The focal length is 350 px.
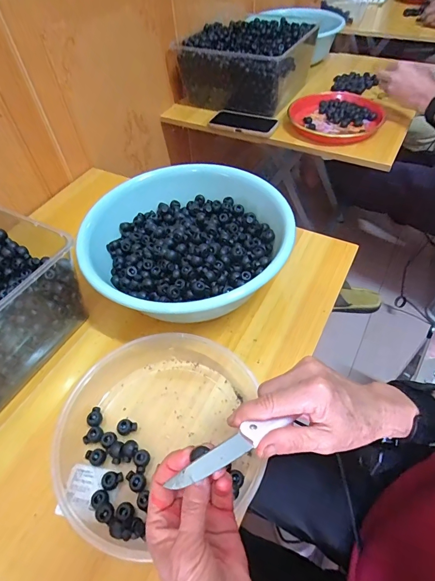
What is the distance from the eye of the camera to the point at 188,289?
46.3 centimetres

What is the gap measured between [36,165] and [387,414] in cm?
69.8

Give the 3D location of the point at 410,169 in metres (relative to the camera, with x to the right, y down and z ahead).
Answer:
(0.523, -0.326, 0.944)

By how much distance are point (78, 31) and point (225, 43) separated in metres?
0.387

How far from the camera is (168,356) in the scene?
1.540 feet

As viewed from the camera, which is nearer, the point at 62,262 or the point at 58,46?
the point at 62,262

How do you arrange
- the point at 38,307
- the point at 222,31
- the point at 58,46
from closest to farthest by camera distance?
the point at 38,307, the point at 58,46, the point at 222,31

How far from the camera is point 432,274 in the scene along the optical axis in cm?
124.9

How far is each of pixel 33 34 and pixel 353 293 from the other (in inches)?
38.51

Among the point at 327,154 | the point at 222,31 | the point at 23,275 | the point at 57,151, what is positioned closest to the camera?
the point at 23,275

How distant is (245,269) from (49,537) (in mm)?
370

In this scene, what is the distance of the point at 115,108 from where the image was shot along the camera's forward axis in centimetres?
78.0

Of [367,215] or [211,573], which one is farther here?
[367,215]

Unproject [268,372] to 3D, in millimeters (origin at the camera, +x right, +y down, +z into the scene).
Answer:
(65, 105, 447)

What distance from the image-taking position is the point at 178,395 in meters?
0.433

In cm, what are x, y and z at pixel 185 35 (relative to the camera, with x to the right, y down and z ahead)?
(-7.7, -62.1, 85.0)

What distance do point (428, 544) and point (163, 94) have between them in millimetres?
974

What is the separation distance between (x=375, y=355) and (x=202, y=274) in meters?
0.717

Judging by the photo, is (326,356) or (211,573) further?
(326,356)

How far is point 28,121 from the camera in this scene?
0.619 metres

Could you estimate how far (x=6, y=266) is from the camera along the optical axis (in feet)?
1.597

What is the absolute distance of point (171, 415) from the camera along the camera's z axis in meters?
0.415

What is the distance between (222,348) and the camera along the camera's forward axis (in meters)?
0.427
